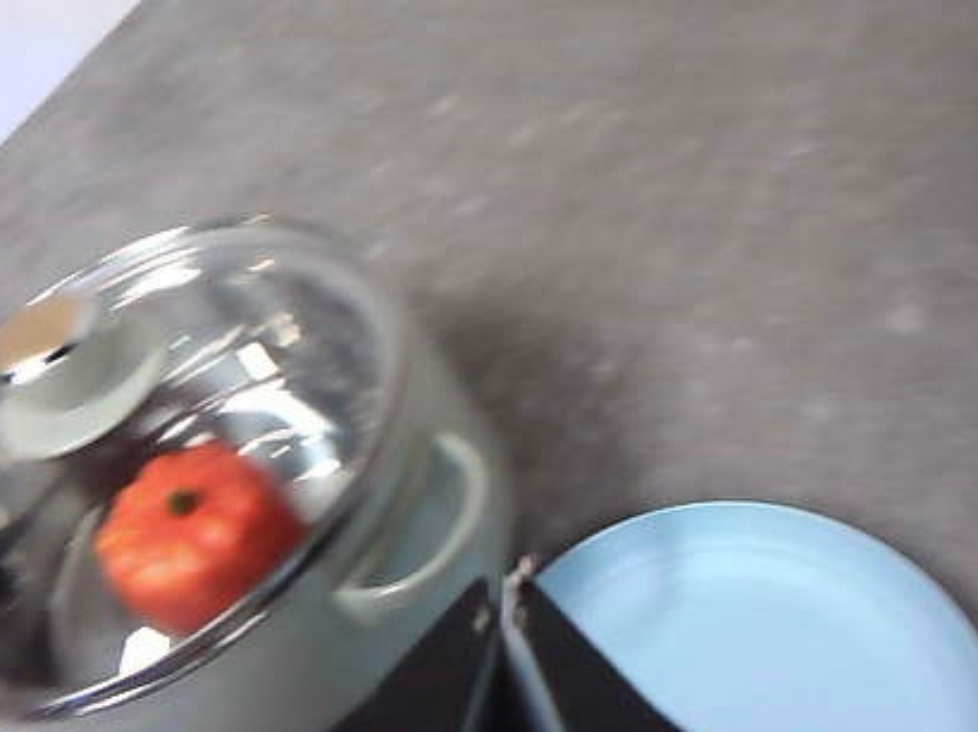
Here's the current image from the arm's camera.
- claw tip to the blue plate @ <783, 637> distance (meters): 0.322
- lateral gap from the gripper to the lid @ <180, 418> (meters; positive means right): -0.157
- fingertip approach distance the lid @ <180, 418> (meters): 0.372
